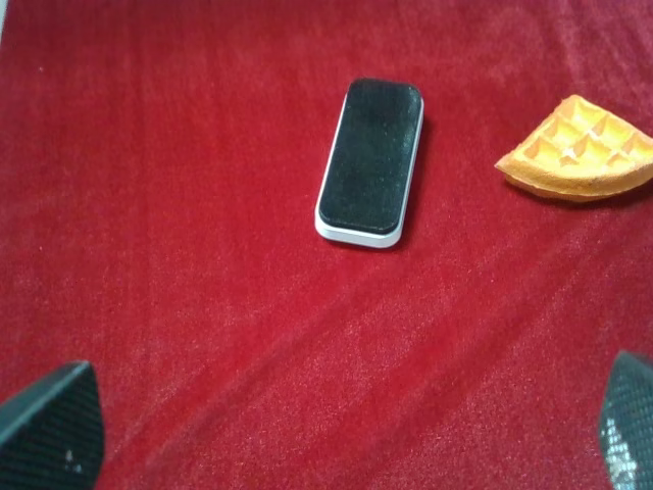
For this image, determine the depth of the point at column 157, row 278.
Answer:
Approximately 420mm
For this image, determine the depth of the point at column 475, row 131.
Answer:
Approximately 471mm
For this image, determine the depth of the point at column 280, row 204.
Answer:
Approximately 445mm
For this image, determine the depth of the point at column 390, row 344.
Answer:
Approximately 393mm
For this image, determine the depth of the point at column 433, row 230.
Answer:
Approximately 430mm
